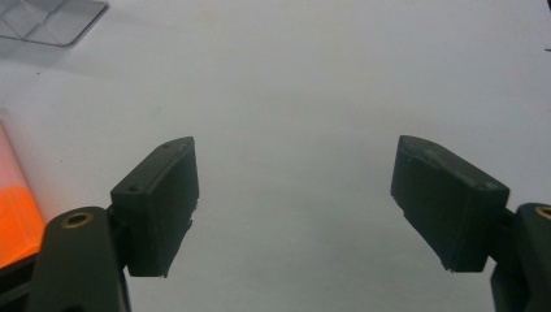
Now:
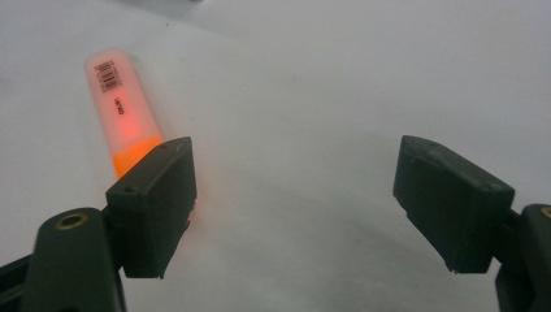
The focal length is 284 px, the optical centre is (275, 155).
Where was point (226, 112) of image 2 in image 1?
[95, 149]
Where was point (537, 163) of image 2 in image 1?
[360, 147]
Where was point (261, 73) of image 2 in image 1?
[130, 107]
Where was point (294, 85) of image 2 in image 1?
[159, 113]
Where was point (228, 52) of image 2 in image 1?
[98, 92]
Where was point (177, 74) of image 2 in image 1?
[48, 120]
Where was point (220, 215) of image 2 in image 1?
hidden
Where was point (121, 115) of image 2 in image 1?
out of view
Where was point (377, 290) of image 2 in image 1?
[227, 284]
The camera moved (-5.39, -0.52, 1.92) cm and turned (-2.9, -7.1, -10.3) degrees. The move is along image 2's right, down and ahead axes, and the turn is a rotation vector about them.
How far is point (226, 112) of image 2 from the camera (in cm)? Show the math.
In image 1: (95, 149)
Lens distortion: small
Without the rotation = (95, 149) rotated by (2.9, 7.1, 10.3) degrees = (145, 108)
Disparity in x = 145 - 226 = -81 px
Pixels from centre = 145 - 275 = -130 px
Depth = (focal length * move right - pixels from centre * move ahead) / disparity = (284 * (-5.39) - (-130) * 1.92) / (-81) = (-1530.76 - (-249.6)) / (-81) = -1281.16 / (-81) = 15.8 cm
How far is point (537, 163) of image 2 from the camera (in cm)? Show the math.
In image 1: (360, 147)
Lens distortion: small
Without the rotation = (360, 147) rotated by (2.9, 7.1, 10.3) degrees = (401, 151)
Disparity in x = 401 - 537 = -136 px
Pixels from centre = 401 - 275 = 126 px
Depth = (focal length * move right - pixels from centre * move ahead) / disparity = (284 * (-5.39) - 126 * 1.92) / (-136) = (-1530.76 - 241.92) / (-136) = -1772.68 / (-136) = 13.0 cm
